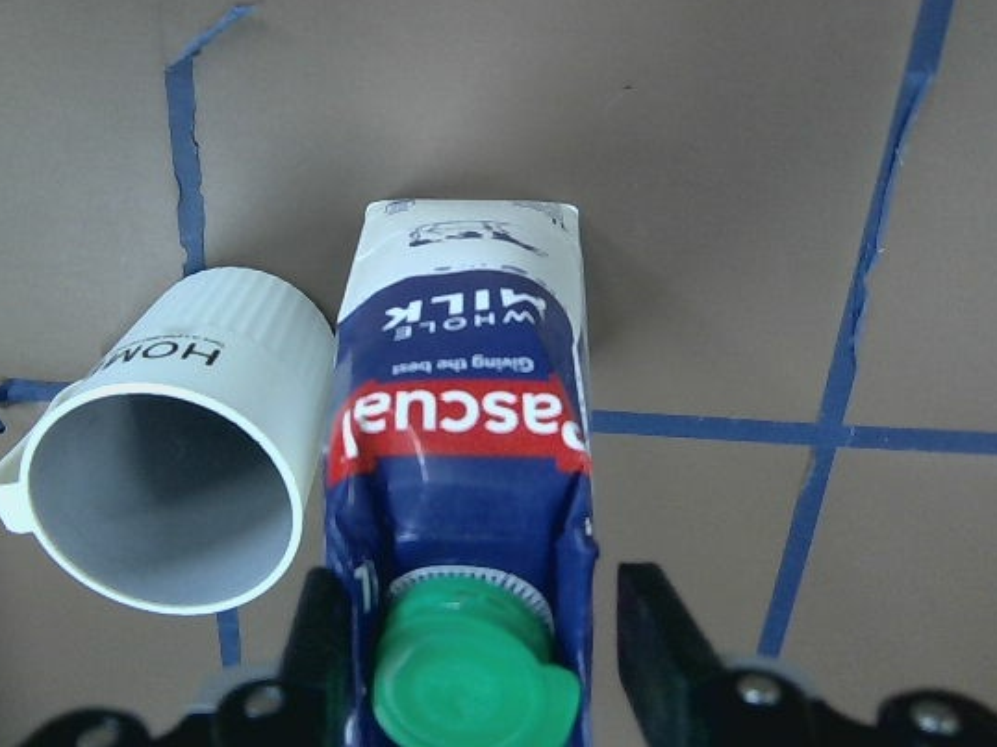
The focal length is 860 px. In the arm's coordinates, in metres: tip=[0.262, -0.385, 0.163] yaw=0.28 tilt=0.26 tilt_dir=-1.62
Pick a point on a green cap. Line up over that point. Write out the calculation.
Green cap: pixel (466, 677)
Where the gripper would land: (482, 612)
Offset right in the picture ≈ -0.003 m
Offset up in the picture ≈ 0.009 m (measured parallel to the ground, though from here the point appears below the landing spot)
Picture right, in the arm's axes = (cos(yaw), sin(yaw)) = (cos(0.28), sin(0.28)) = (0.961, 0.276)
Picture up, in the arm's axes = (-sin(yaw), cos(yaw)) = (-0.276, 0.961)
Move = offset right × picture right + offset up × picture up = -0.003 × (0.961, 0.276) + 0.009 × (-0.276, 0.961) = (-0.005, 0.008) m
New position = tip + move = (0.262, -0.385) + (-0.005, 0.008) = (0.257, -0.377) m
Length of the move = √((-0.005)² + 0.008²) = 0.009 m
Already lined up (within 0.02 m)? 0.009 < 0.02, so yes
